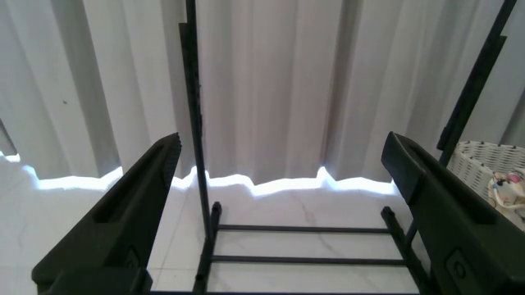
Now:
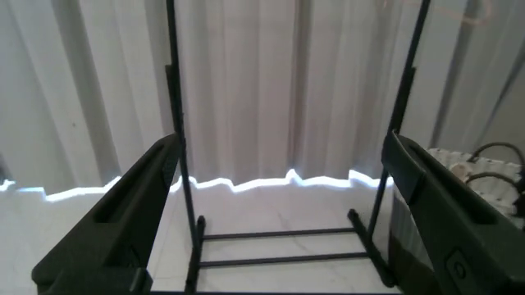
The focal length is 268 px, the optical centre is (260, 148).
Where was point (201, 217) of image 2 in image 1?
[216, 203]
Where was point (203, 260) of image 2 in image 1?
[216, 252]
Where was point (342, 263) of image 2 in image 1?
[374, 270]
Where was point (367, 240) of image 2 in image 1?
[405, 245]
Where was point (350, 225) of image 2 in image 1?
[384, 226]
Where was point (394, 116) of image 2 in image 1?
[463, 103]
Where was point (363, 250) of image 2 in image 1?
[400, 257]
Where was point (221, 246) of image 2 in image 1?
[237, 238]
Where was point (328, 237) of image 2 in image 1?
[358, 237]
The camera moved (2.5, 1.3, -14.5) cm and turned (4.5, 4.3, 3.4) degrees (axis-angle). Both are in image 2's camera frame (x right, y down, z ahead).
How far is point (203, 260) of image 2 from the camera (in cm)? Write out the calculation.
In image 1: (216, 252)
Lens distortion: small
Without the rotation = (216, 252) rotated by (-4.5, -4.3, -3.4) degrees = (200, 282)
Shift in y = 282 - 260 = 22 px
Pixels from centre = 282 - 148 = 134 px
Depth = (focal length · move down - pixels from centre · move ahead) / shift = (268 · 1.3 - 134 · (-14.5)) / 22 = (348.4 - (-1943)) / 22 = 2291.4 / 22 = 104.2 cm
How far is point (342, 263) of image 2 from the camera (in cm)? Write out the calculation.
In image 1: (374, 270)
Lens distortion: small
Without the rotation = (374, 270) rotated by (-4.5, -4.3, -3.4) degrees = (362, 286)
Shift in y = 286 - 263 = 23 px
Pixels from centre = 286 - 148 = 138 px
Depth = (focal length · move down - pixels from centre · move ahead) / shift = (268 · 1.3 - 138 · (-14.5)) / 23 = (348.4 - (-2001)) / 23 = 2349.4 / 23 = 102.1 cm
